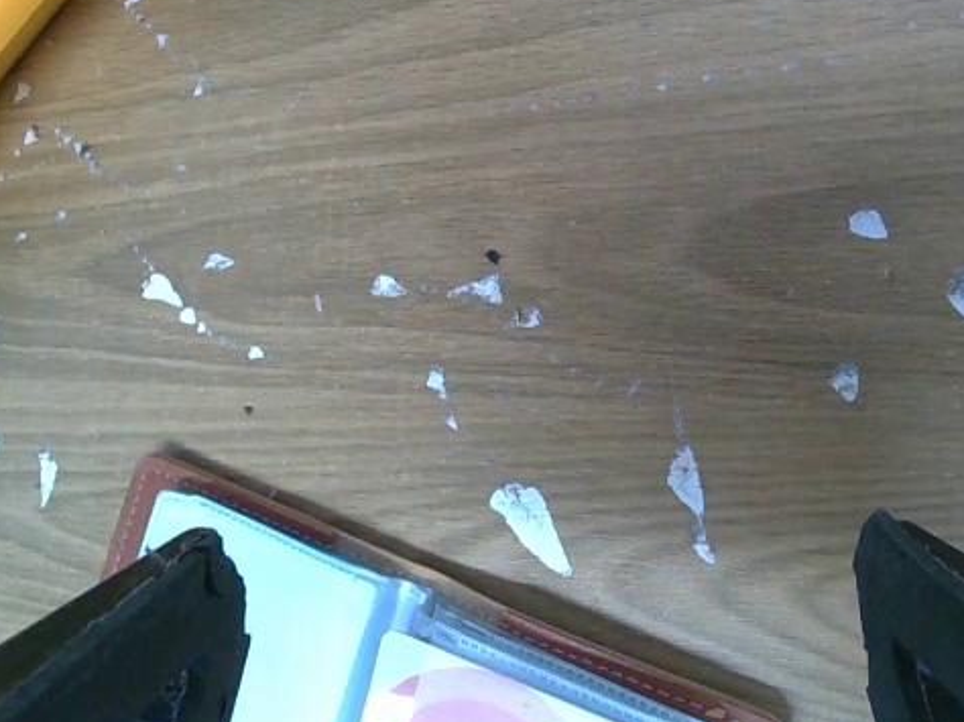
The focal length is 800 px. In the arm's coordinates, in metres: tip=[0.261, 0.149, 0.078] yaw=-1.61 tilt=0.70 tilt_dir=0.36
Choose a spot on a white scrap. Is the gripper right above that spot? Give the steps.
White scrap: at (517, 503)
Spot straight below the gripper: (657, 518)
Error right in the image ≈ -0.030 m
Error up in the image ≈ 0.003 m
Image right, in the arm's axes = (cos(yaw), sin(yaw)) = (cos(-1.61), sin(-1.61)) = (-0.039, -0.999)
Image up, in the arm's axes = (-sin(yaw), cos(yaw)) = (0.999, -0.039)
Move = error right × image right + error up × image up = -0.030 × (-0.039, -0.999) + 0.003 × (0.999, -0.039) = (0.004, 0.030) m
New position = tip + move = (0.261, 0.149) + (0.004, 0.030) = (0.265, 0.179) m
Length of the move = √(0.004² + 0.030²) = 0.030 m
Lined up (within 0.02 m)? 0.030 ≥ 0.02, so no
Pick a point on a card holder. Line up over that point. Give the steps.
Card holder: at (346, 615)
Spot straight below the gripper: (657, 518)
Error right in the image ≈ -0.064 m
Error up in the image ≈ -0.021 m
Image right, in the arm's axes = (cos(yaw), sin(yaw)) = (cos(-1.61), sin(-1.61)) = (-0.039, -0.999)
Image up, in the arm's axes = (-sin(yaw), cos(yaw)) = (0.999, -0.039)
Move = error right × image right + error up × image up = -0.064 × (-0.039, -0.999) + (-0.021) × (0.999, -0.039) = (-0.018, 0.065) m
New position = tip + move = (0.261, 0.149) + (-0.018, 0.065) = (0.243, 0.214) m
Length of the move = √((-0.018)² + 0.065²) = 0.067 m
Lined up before the move (within 0.02 m)? 0.067 ≥ 0.02, so no
